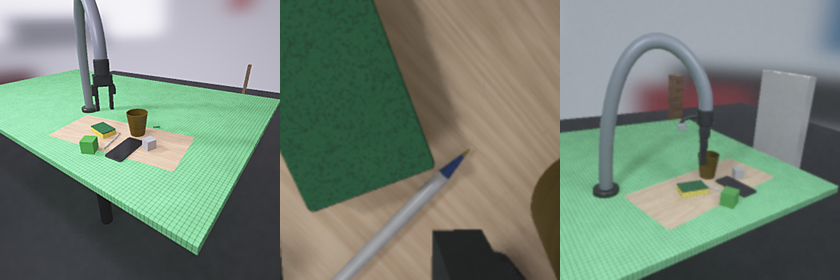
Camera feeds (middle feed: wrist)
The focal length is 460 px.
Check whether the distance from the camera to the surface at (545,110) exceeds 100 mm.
Yes.
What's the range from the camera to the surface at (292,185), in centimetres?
The camera is 24.3 cm from the surface at (292,185).
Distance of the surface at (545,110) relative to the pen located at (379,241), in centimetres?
The distance is about 11.0 cm.
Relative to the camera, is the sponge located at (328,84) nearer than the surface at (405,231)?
Yes.
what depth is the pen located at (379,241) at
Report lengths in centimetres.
Maybe 24.9 cm.
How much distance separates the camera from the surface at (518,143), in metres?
Depth: 0.250 m.
